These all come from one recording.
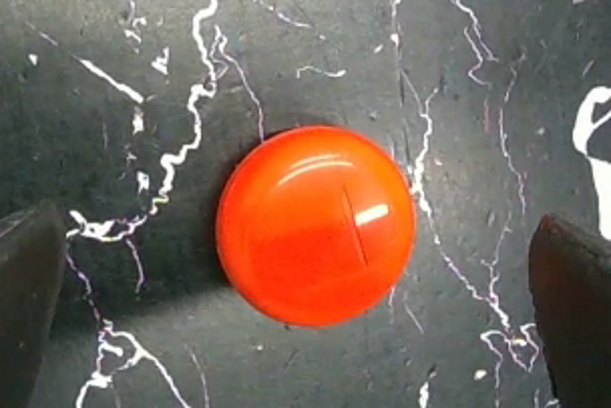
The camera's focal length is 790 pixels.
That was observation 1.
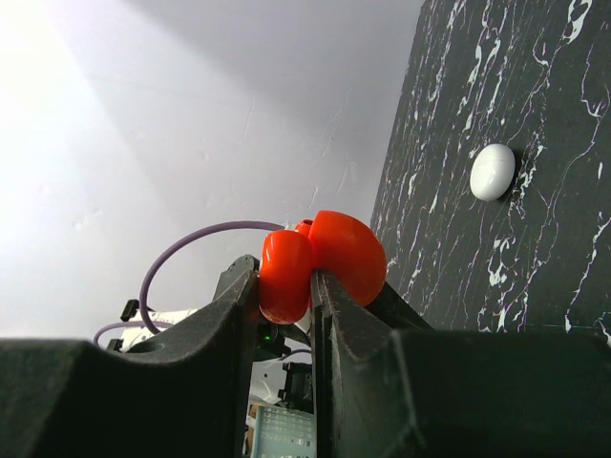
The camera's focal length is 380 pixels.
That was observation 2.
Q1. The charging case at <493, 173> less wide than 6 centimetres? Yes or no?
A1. Yes.

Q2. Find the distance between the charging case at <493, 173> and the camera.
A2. ~31.1 centimetres.

